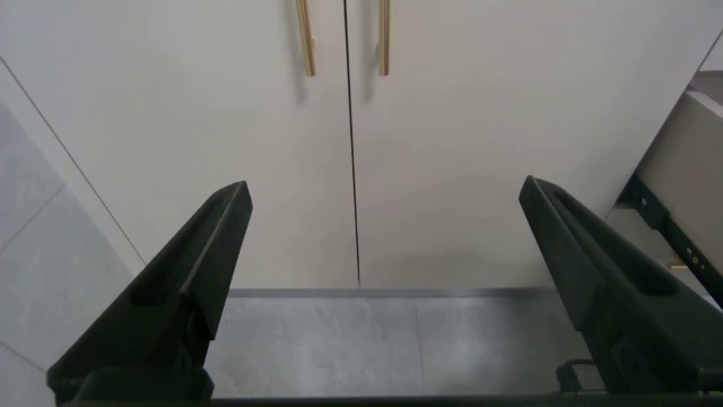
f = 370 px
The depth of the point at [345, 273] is 23.7 inches.
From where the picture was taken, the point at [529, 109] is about 16.1 inches away.
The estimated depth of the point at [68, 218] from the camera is 20.0 inches.
